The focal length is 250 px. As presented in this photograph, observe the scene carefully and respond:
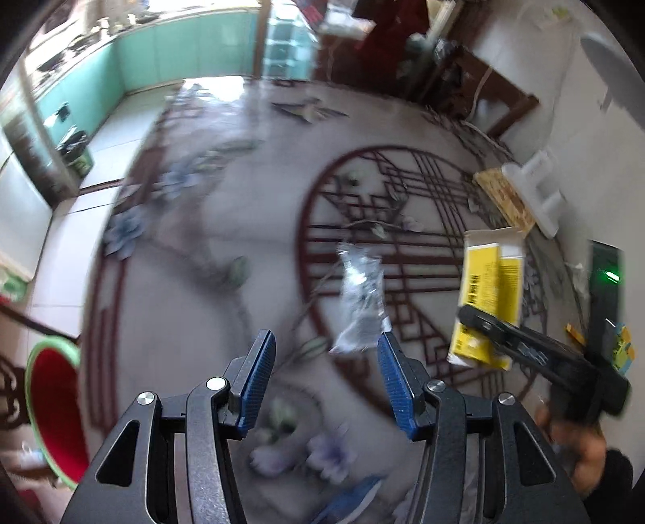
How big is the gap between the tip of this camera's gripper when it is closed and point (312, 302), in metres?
0.10

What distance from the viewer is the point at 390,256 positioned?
0.875 ft

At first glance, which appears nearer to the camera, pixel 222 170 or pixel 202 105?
pixel 222 170

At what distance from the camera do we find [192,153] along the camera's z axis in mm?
270

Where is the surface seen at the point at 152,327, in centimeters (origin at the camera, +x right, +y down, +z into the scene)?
(-15.4, 5.0, 18.3)

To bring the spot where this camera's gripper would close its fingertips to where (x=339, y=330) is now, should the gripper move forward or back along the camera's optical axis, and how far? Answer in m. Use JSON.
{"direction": "forward", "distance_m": 0.091}

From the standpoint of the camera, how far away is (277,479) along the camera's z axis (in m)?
0.15

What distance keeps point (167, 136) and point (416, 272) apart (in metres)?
0.39

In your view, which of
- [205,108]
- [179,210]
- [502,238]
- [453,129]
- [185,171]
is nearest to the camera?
[502,238]

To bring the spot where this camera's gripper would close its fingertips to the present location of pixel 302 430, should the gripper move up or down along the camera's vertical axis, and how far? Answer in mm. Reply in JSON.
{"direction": "down", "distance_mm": 98}

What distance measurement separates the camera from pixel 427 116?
0.46 meters

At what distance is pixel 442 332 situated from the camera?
0.798 feet

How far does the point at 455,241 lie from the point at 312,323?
0.23 meters

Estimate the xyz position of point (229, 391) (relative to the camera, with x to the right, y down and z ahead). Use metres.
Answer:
(-0.032, 0.041, 0.074)

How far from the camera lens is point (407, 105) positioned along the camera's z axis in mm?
459

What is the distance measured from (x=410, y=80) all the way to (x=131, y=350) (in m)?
1.26

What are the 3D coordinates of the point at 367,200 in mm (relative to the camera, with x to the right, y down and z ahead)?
(55, -89, 294)

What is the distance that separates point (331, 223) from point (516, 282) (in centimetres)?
20.7

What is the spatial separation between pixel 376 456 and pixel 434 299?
175 mm

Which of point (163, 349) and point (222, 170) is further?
point (222, 170)

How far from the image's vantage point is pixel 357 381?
0.674ft

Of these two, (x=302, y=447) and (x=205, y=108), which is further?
(x=205, y=108)

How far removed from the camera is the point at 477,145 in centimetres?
46.9

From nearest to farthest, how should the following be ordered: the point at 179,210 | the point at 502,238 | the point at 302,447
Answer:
the point at 302,447 → the point at 502,238 → the point at 179,210

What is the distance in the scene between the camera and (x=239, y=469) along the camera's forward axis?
0.15 meters

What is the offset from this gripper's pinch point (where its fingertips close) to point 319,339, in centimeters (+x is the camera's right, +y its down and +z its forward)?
(-0.3, 2.4, 8.4)

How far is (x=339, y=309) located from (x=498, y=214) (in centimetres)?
36.1
